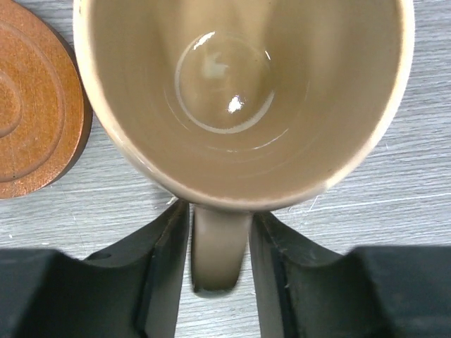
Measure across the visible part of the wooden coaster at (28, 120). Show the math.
Actual span ≈ 8.6 cm
Opposite edges: (46, 24), (46, 185)
Span in the image = 185 - 24 = 161 px
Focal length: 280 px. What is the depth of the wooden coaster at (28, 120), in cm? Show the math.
Depth = focal length * actual span / span in the image = 280 * 8.6 / 161 = 15.0 cm
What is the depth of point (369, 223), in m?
0.183
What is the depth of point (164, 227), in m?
0.100
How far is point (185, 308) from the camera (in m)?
0.190
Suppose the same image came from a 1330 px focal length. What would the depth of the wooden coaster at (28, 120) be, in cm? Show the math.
Depth = focal length * actual span / span in the image = 1330 * 8.6 / 161 = 71.0 cm
